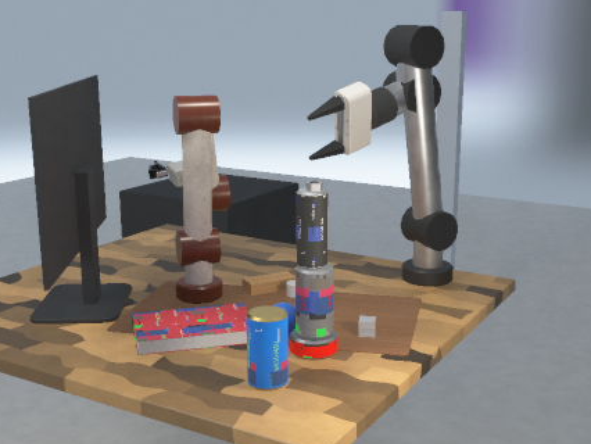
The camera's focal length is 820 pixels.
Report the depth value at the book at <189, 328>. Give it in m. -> 1.50 m.
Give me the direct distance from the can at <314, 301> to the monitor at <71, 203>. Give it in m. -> 0.53 m.
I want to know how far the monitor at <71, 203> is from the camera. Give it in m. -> 1.60 m.
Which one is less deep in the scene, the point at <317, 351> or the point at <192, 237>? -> The point at <317, 351>.
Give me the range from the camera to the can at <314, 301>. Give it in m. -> 1.40 m.
